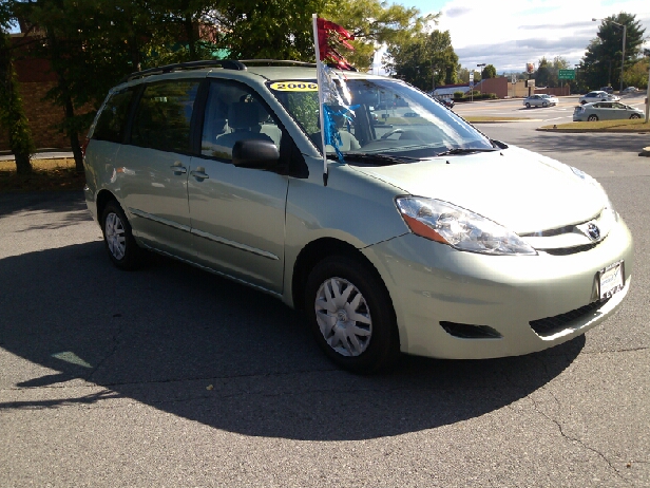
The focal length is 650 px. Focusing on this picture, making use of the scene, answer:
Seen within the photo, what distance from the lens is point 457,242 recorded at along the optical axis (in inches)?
139

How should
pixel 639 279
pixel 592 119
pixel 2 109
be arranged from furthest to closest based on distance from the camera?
pixel 592 119, pixel 2 109, pixel 639 279

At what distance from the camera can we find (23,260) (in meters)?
7.36

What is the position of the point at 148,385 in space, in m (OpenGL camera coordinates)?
(-1.09, -0.87, -4.03)

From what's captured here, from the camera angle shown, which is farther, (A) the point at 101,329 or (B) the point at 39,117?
(B) the point at 39,117

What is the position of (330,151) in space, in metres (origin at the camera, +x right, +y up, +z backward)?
(0.04, 0.61, -4.29)

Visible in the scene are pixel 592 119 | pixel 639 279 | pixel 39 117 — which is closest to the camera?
pixel 639 279

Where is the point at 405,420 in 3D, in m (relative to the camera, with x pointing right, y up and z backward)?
(0.43, -0.94, -3.49)

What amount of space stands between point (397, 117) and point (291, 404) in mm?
2403

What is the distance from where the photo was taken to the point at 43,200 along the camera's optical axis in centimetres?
1192

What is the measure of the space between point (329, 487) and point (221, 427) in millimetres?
825

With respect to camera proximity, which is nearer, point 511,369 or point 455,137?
point 511,369

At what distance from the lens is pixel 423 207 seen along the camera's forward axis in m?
3.67

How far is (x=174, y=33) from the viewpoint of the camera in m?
13.1

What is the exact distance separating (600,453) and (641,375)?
3.24ft

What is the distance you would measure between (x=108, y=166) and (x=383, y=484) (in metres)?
4.63

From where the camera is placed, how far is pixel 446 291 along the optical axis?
137 inches

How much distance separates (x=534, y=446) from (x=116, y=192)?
4605 millimetres

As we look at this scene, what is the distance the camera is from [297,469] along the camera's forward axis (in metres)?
3.07

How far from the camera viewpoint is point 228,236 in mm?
4825

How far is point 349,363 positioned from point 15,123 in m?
13.3

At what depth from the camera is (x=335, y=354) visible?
4.10m

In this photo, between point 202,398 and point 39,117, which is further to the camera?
point 39,117
